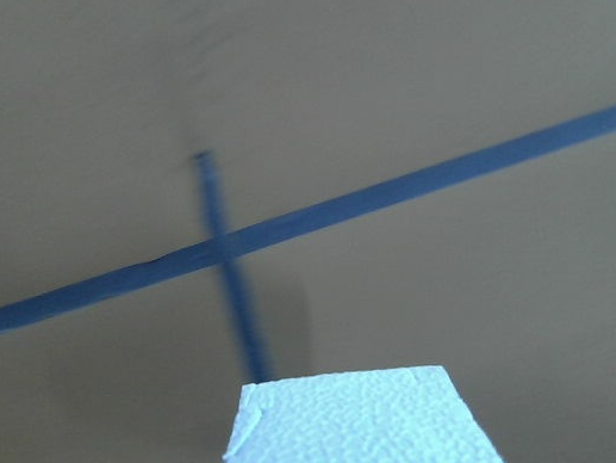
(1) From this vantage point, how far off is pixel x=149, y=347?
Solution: 23.7 cm
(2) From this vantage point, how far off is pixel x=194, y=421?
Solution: 24.0 cm
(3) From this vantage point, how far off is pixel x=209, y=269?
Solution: 23.6 cm
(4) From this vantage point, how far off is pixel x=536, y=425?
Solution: 24.8 cm
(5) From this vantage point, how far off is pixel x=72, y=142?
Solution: 23.2 cm
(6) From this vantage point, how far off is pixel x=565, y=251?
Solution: 24.5 cm
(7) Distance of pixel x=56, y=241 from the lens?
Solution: 23.4 cm
